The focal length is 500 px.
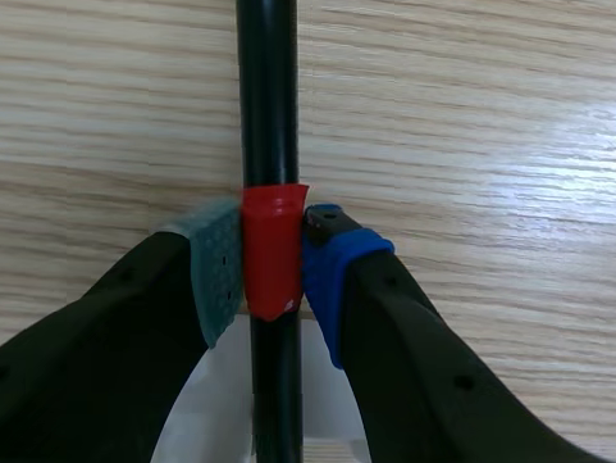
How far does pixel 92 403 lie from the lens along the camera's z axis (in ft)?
0.225

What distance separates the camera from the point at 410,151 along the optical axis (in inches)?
5.30

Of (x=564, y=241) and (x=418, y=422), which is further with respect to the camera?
(x=564, y=241)

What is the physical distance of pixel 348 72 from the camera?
0.410 feet

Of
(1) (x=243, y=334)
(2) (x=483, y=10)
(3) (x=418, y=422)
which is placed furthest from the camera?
(1) (x=243, y=334)

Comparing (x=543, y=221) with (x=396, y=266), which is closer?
(x=396, y=266)

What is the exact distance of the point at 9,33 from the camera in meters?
0.117

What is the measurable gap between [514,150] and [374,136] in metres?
0.040

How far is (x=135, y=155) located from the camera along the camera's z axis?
0.429 feet

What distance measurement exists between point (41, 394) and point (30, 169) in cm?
9.0

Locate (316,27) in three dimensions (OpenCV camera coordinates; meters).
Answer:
(0.002, -0.050, 0.120)

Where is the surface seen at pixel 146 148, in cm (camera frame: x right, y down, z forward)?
(-4.2, -2.2, 13.0)

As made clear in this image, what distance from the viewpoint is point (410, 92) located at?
0.420ft

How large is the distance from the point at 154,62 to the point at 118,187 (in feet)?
0.115

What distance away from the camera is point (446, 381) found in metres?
0.062

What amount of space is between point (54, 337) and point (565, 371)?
164 millimetres

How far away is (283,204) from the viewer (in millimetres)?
104

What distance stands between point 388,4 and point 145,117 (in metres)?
0.067

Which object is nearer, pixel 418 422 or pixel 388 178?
pixel 418 422

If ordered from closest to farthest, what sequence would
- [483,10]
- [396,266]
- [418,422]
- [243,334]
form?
[418,422] < [396,266] < [483,10] < [243,334]

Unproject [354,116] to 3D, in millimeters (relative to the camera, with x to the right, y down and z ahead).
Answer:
(12, -30, 130)

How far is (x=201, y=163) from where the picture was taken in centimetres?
13.3

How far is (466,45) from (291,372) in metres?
0.091
